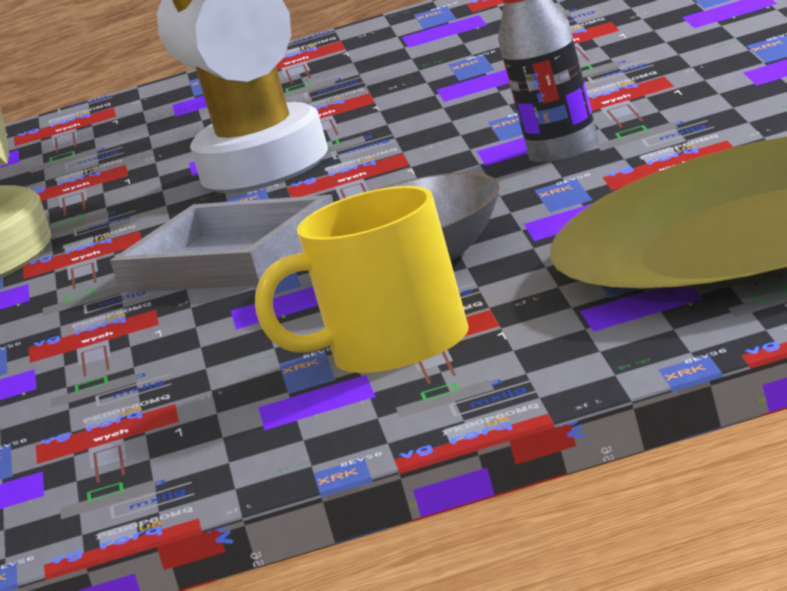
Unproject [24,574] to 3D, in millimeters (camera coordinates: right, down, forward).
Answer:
(-189, 143, 1627)

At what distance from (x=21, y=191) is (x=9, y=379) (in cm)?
30.4

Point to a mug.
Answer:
(373,282)

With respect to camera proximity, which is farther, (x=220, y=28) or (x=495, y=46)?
(x=495, y=46)

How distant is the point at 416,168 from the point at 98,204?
0.260 meters

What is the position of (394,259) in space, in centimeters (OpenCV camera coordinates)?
(0.1, -2.0, 175.3)

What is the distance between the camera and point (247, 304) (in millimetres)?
1954

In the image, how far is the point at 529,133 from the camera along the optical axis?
2.071m

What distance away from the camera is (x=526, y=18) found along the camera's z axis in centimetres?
204.3

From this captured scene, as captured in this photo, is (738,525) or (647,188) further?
(738,525)

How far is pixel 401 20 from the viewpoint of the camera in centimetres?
255.0

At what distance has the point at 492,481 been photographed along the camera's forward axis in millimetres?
1633

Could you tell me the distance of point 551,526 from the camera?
3273 mm

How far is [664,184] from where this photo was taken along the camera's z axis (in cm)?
190.4

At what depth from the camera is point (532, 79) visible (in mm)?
2051

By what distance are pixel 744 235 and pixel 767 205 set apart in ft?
0.155

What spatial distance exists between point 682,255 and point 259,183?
0.460 m

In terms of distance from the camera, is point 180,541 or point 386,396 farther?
point 386,396
